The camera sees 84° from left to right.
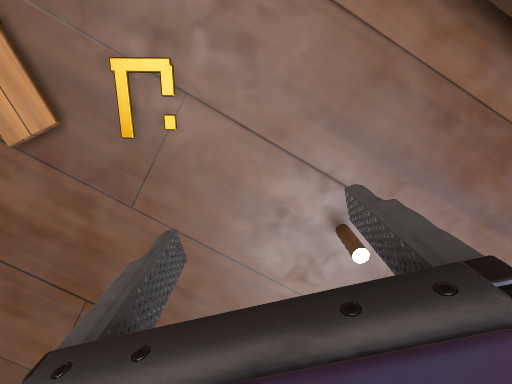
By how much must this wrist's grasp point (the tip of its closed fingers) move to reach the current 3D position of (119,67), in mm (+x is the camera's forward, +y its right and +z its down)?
(90, -137, -142)

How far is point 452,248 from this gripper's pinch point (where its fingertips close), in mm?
111

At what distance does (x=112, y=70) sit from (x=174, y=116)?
7.2cm

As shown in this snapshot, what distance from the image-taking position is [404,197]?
0.312m

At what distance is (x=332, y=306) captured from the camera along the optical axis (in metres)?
0.066

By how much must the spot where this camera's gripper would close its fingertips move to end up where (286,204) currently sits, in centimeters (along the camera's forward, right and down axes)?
(13.0, 3.0, -0.8)

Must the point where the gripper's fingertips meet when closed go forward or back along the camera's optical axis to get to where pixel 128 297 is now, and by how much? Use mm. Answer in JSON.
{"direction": "back", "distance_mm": 66}

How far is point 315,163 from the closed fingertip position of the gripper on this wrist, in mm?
142

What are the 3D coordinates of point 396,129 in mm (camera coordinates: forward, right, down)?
(292, 145, -65)

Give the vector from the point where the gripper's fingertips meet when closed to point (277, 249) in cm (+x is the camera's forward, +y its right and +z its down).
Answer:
(14.5, 2.1, 4.5)

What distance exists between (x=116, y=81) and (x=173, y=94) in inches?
2.22

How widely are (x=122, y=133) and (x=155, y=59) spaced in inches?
3.18

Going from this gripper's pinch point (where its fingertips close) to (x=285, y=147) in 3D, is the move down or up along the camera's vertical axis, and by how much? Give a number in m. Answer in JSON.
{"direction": "up", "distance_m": 0.069}

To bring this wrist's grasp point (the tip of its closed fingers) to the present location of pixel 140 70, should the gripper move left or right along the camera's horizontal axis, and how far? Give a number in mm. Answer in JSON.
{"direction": "left", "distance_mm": 117}

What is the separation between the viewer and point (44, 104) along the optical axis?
277 millimetres

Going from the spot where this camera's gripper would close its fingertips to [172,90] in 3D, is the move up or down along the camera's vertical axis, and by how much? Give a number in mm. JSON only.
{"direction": "up", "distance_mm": 122}

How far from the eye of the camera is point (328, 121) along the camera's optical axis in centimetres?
29.1

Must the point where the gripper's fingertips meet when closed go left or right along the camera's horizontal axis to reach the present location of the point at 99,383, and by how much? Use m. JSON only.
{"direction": "left", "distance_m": 0.039}

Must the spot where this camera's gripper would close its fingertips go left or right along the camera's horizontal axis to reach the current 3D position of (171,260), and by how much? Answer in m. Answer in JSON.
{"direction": "left", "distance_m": 0.054}

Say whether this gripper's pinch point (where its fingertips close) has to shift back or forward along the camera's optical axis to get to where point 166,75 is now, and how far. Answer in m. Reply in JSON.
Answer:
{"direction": "forward", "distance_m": 0.091}
